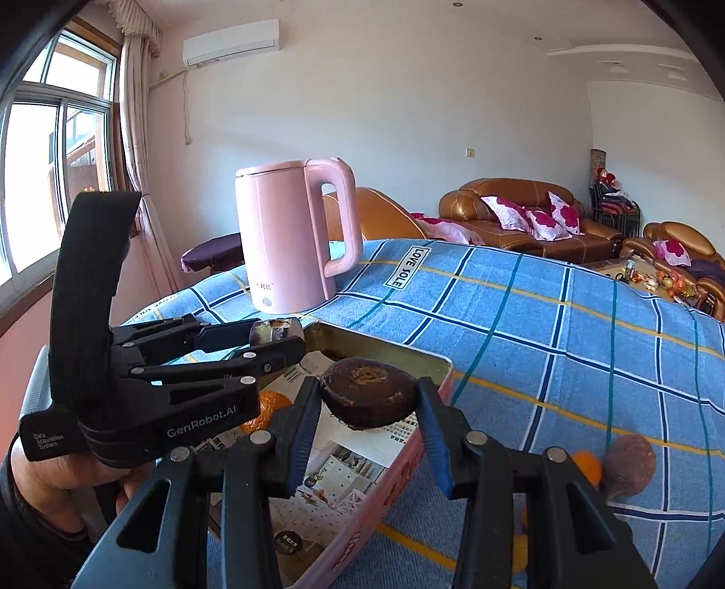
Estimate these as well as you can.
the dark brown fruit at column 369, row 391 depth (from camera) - 106 millimetres.
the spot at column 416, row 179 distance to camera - 2273 millimetres.
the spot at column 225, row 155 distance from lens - 1738 millimetres.
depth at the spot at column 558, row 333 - 266 millimetres.
